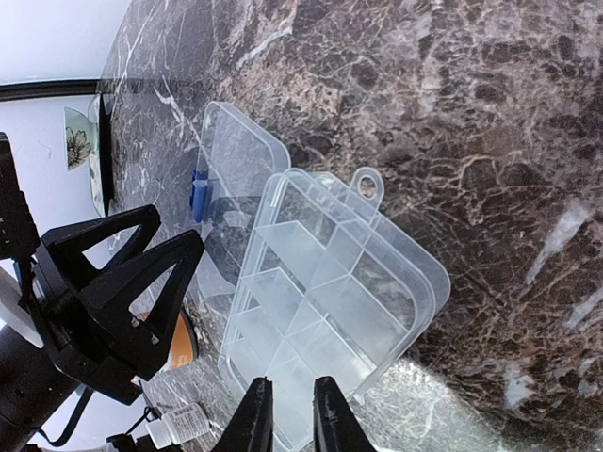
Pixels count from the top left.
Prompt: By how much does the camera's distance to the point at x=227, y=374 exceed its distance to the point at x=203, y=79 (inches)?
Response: 1.2 inches

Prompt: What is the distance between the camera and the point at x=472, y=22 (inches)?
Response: 2.4 inches

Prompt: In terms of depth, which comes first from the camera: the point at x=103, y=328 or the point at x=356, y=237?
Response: the point at x=356, y=237

